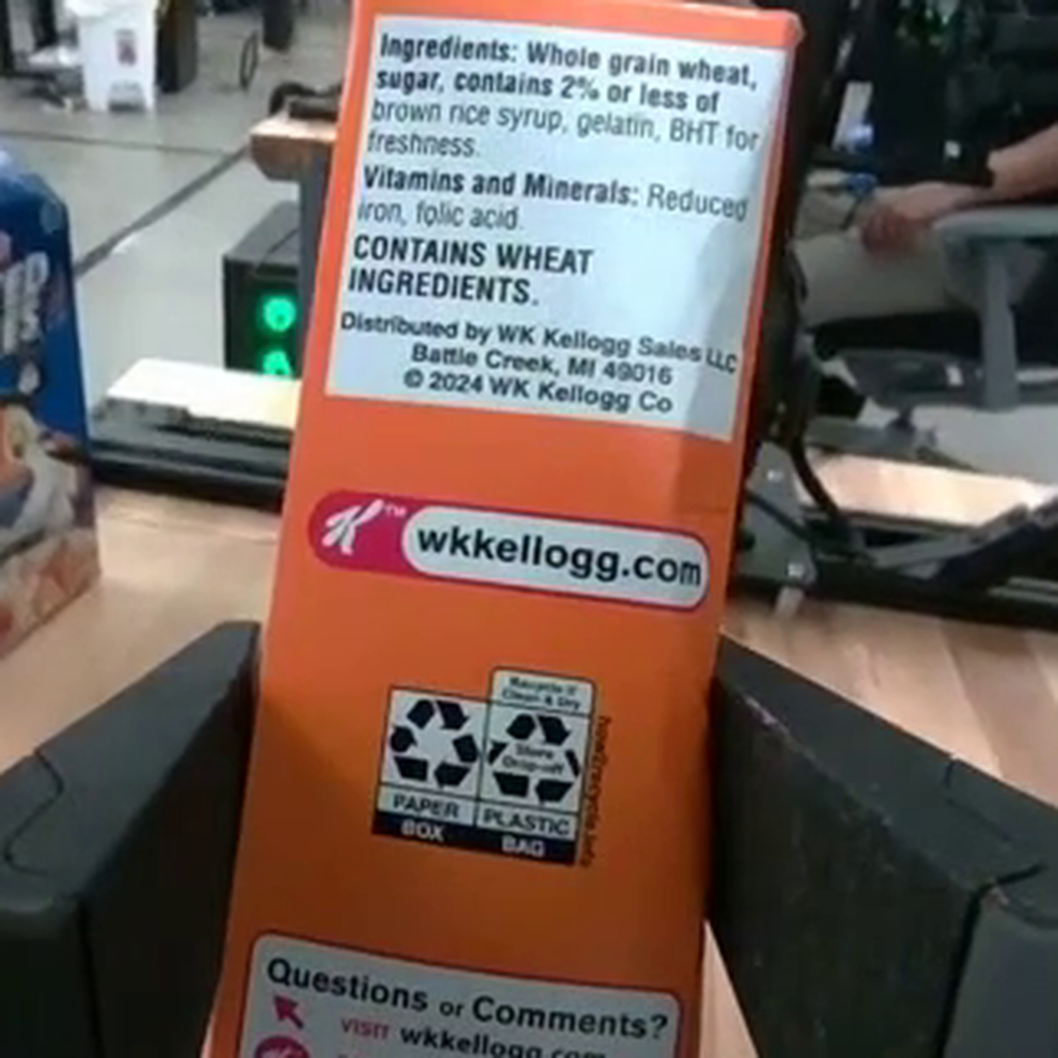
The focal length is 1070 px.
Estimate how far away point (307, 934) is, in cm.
9.0
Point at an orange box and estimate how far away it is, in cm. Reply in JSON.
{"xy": [474, 852], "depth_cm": 8.9}
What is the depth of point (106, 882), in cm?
6.2
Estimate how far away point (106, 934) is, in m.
0.063
